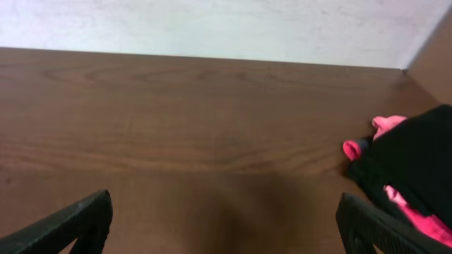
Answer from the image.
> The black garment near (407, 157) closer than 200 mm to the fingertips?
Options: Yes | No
No
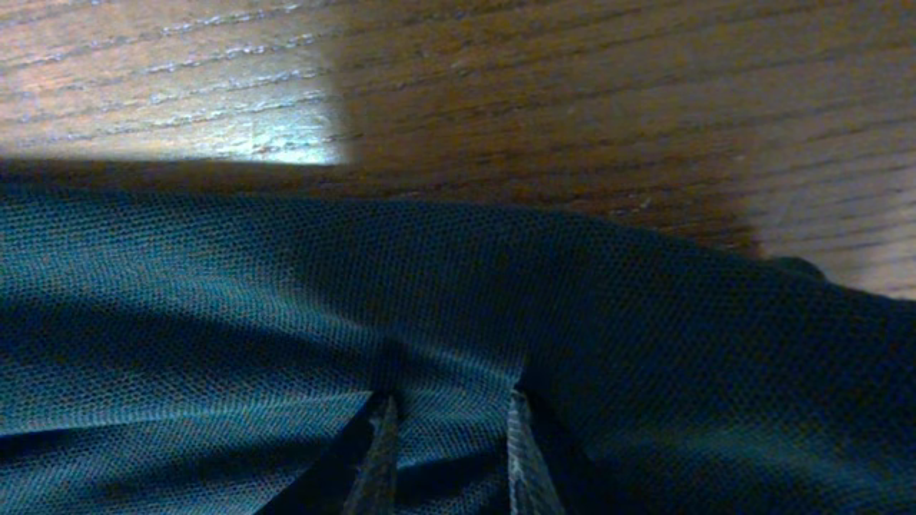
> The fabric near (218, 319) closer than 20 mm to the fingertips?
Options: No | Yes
No
